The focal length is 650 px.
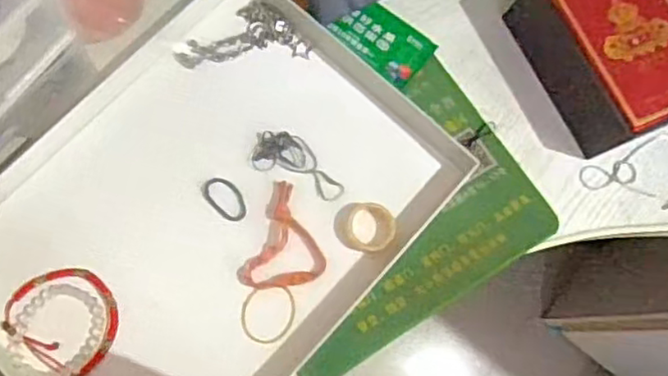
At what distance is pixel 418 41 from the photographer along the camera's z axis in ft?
1.819

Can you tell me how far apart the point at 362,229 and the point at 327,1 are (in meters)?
0.184

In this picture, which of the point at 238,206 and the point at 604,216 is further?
the point at 604,216

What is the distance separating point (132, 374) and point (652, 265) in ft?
3.117

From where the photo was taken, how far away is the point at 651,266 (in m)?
1.153

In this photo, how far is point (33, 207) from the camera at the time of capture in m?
0.478

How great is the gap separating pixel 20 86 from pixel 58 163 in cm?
7.9

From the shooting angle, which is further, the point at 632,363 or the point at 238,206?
the point at 632,363

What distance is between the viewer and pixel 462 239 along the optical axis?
52.4 centimetres

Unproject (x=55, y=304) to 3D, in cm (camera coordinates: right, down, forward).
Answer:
(-20.6, 8.6, 45.5)

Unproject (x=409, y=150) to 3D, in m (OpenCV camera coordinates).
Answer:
(0.056, -0.031, 0.527)

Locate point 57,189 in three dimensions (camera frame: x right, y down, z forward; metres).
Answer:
(-0.220, 0.001, 0.485)

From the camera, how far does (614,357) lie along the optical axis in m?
1.226

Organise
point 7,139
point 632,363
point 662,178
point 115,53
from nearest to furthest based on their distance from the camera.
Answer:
point 7,139
point 115,53
point 662,178
point 632,363

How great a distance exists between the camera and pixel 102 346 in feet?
1.498

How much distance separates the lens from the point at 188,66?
512 millimetres

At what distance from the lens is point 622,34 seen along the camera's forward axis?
516 millimetres

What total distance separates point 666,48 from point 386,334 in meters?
0.294

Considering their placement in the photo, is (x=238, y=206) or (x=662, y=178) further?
(x=662, y=178)

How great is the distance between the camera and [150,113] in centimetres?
50.3

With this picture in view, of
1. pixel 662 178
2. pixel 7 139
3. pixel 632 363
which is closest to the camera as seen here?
pixel 7 139

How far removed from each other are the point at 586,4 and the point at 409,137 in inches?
6.37

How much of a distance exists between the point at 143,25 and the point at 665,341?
98.5cm
